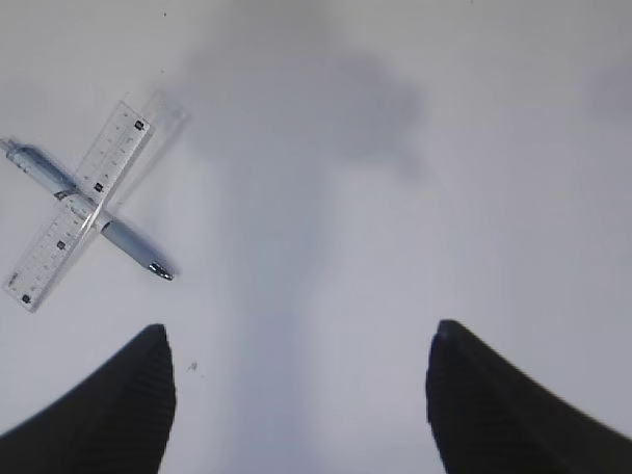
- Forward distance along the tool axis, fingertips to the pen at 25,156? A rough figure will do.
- About 9 inches
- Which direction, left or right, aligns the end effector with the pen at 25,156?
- Left
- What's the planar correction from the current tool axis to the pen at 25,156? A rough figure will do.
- 7 inches to the left, 1 inch down
